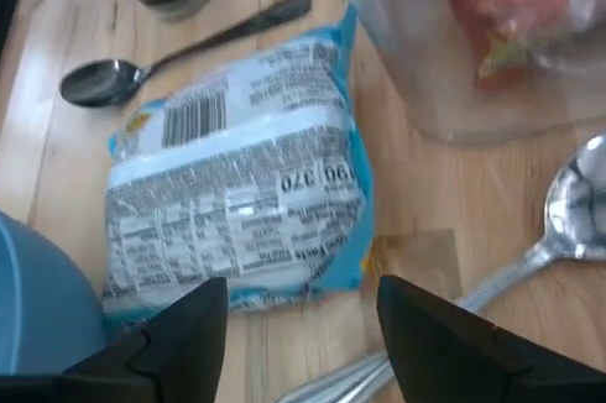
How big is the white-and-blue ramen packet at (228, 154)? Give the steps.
Physical span ≈ 10.6 cm
Opposite edges: (220, 68), (244, 309)
Span in pixels = √((244 − 220)² + (309 − 68)²) = 242 px
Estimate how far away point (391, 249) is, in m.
0.16
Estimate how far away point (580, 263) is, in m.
0.13
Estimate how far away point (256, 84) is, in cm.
16.4
